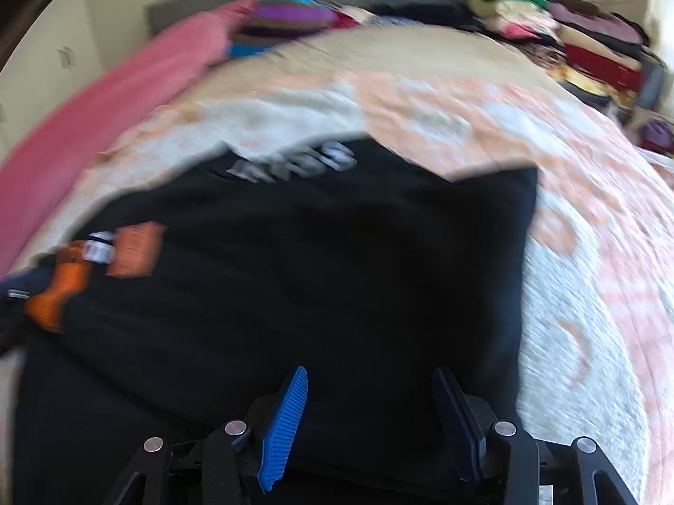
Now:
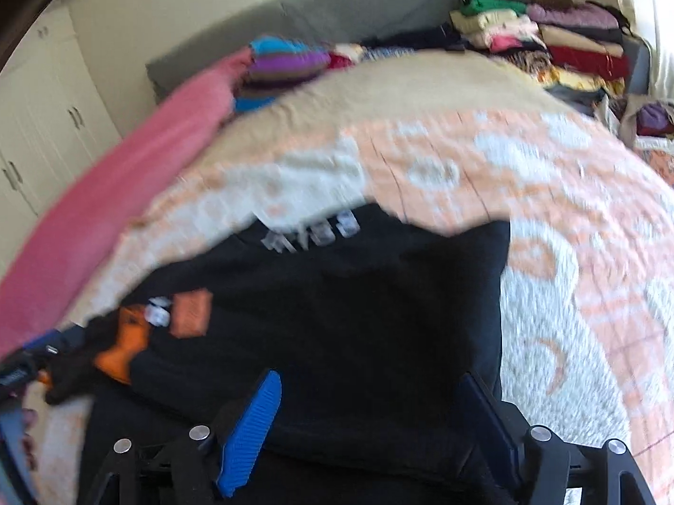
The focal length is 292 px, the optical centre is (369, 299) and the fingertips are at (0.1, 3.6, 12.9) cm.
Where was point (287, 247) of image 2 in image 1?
[261, 178]
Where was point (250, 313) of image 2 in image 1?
[203, 251]
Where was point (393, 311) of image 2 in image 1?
[391, 261]
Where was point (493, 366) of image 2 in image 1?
[514, 343]
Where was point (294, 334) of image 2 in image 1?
[255, 282]
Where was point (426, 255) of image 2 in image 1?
[433, 197]
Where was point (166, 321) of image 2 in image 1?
[109, 258]
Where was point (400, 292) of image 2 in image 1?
[402, 236]
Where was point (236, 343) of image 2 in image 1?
[186, 289]
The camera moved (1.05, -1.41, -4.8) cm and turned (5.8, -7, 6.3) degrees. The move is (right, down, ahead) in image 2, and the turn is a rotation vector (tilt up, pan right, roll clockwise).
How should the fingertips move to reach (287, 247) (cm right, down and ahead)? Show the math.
Same point in image 1: (261, 178)
Lens distortion: too large to triangulate
Estimated depth ≈ 25.6 cm
Right of the camera ≈ -7.5 cm
Down from the camera ≈ -4.8 cm
From the fingertips = (right, down, depth) - fingertips = (-7.5, -4.8, 25.6) - (0.1, 3.6, 12.9) = (-7.6, -8.4, 12.7) cm
Is that point where the fingertips would close? no
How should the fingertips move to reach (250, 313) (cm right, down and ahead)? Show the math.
Same point in image 1: (203, 251)
Lens distortion: too large to triangulate
Estimated depth ≈ 22.0 cm
Right of the camera ≈ -9.6 cm
Down from the camera ≈ 1.1 cm
From the fingertips = (right, down, depth) - fingertips = (-9.6, 1.1, 22.0) - (0.1, 3.6, 12.9) = (-9.7, -2.5, 9.1) cm
Is that point where the fingertips would close? no
